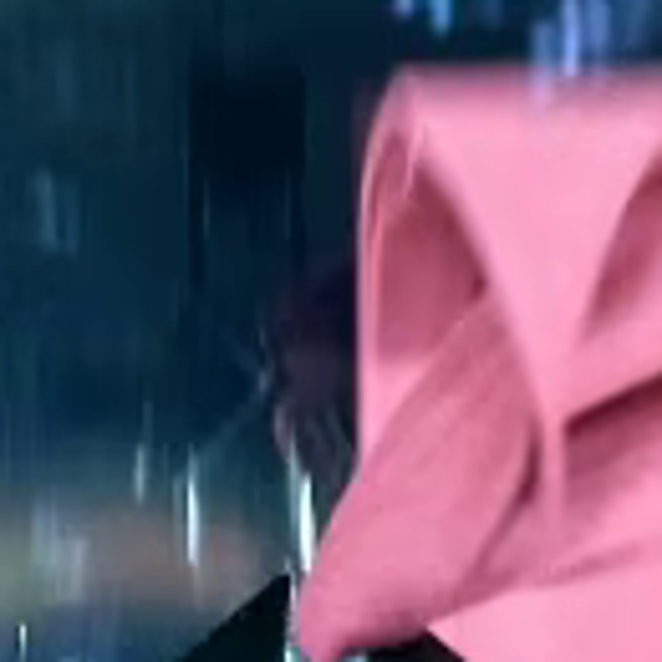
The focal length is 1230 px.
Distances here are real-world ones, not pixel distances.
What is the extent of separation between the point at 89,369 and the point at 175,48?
5.6 cm

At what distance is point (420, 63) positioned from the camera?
0.680 ft

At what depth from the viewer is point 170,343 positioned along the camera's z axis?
211mm

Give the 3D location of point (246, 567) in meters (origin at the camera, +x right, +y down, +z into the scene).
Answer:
(-0.015, 0.043, 0.219)

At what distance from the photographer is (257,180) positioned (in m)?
0.208

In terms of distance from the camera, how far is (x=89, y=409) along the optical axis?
21.2 centimetres

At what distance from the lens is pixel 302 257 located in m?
0.210

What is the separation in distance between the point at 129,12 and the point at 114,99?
0.014m

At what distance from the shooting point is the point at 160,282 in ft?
0.686

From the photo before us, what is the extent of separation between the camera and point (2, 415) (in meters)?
0.211

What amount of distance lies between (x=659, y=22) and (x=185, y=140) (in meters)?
0.081

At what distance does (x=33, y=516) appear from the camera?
21.5 cm

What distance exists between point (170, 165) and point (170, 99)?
0.035ft

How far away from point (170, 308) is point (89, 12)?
50 mm

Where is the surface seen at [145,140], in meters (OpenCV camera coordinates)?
(-0.031, -0.032, 0.205)

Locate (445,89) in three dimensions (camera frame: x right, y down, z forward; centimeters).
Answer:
(1.9, -4.0, 20.6)

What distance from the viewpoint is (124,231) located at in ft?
0.679

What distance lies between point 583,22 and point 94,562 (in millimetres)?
126
